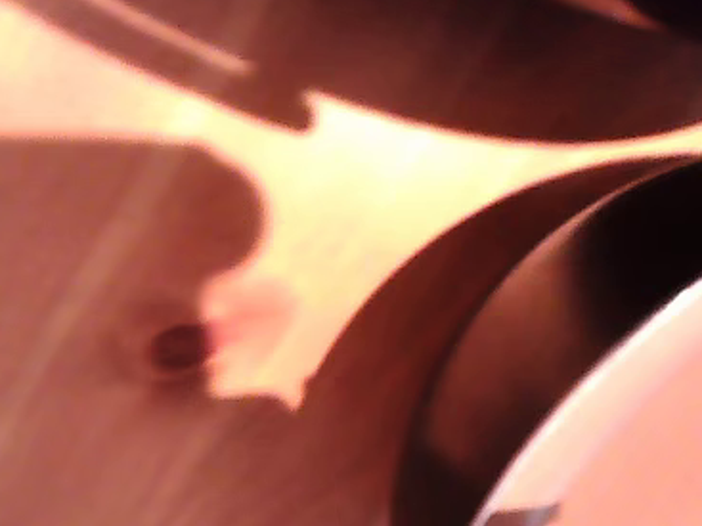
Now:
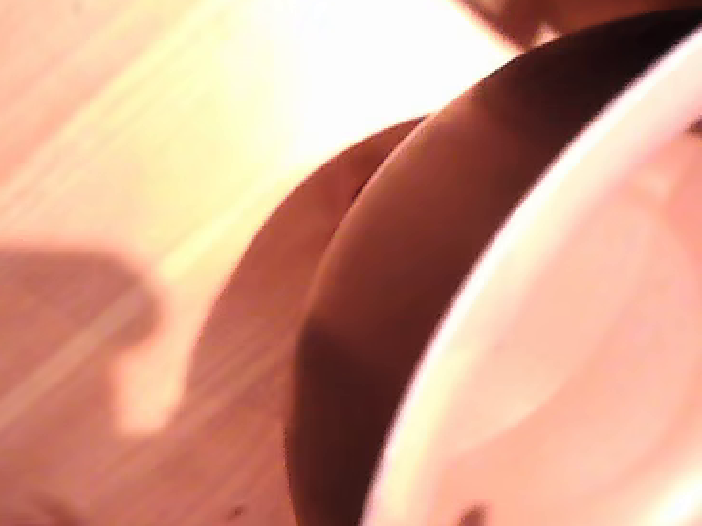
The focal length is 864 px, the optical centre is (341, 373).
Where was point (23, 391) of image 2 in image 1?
out of view
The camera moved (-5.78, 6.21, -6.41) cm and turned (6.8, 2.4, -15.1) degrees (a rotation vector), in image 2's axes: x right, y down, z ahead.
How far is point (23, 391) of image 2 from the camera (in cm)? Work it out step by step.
Same point in image 1: out of view, so can't triangulate
Estimated depth ~ 27.1 cm
